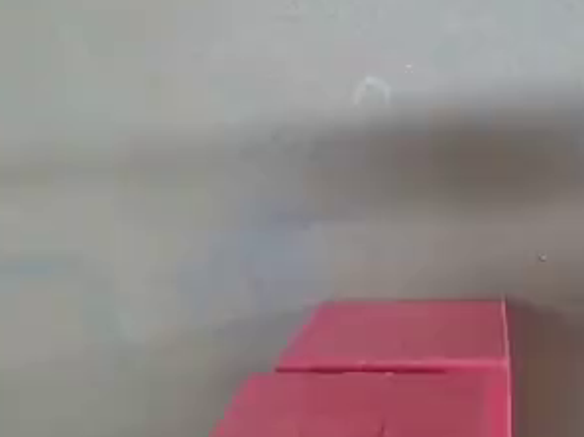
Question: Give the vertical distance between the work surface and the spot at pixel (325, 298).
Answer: 0 millimeters

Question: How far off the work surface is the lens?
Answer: 245 millimeters

